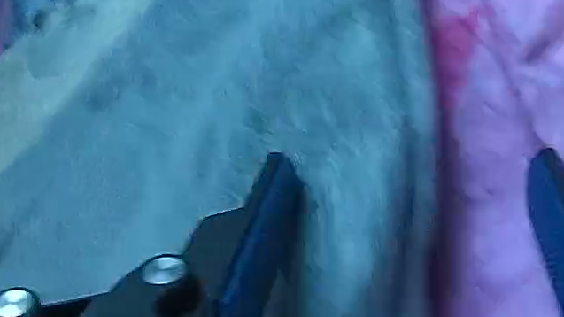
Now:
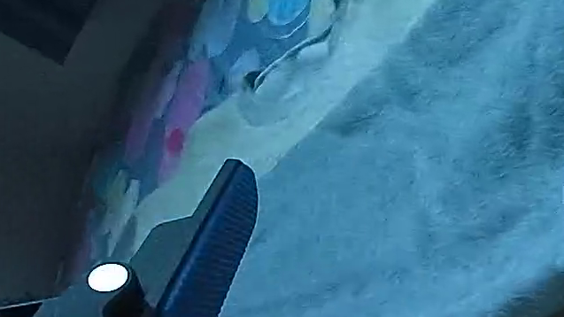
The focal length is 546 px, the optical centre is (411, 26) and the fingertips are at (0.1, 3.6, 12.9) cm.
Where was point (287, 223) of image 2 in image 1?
[48, 204]
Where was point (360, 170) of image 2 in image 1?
[102, 160]
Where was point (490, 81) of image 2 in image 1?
[213, 86]
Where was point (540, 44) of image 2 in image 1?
[262, 53]
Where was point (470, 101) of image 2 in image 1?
[195, 106]
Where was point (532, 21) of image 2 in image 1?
[265, 19]
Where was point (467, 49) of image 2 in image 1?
[205, 35]
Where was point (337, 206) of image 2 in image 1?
[84, 198]
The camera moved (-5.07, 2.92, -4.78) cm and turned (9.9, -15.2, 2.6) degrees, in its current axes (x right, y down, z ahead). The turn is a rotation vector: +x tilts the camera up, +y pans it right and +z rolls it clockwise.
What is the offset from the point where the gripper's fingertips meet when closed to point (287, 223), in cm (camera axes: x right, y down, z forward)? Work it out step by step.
In image 1: (48, 204)
Lens distortion: too large to triangulate
Depth ≈ 30.5 cm
Right of the camera ≈ -7.4 cm
Down from the camera ≈ 11.8 cm
Offset = (right, down, depth) - fingertips = (-7.4, 11.8, 30.5) - (0.1, 3.6, 12.9) = (-7.5, 8.2, 17.6) cm
Would the fingertips close on that exact spot? no
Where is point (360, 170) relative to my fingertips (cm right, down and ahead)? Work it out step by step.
In image 1: (102, 160)
Lens distortion: too large to triangulate
Depth ≈ 27.2 cm
Right of the camera ≈ -2.6 cm
Down from the camera ≈ 7.4 cm
Offset = (right, down, depth) - fingertips = (-2.6, 7.4, 27.2) - (0.1, 3.6, 12.9) = (-2.7, 3.8, 14.3) cm
Would the fingertips close on that exact spot? no
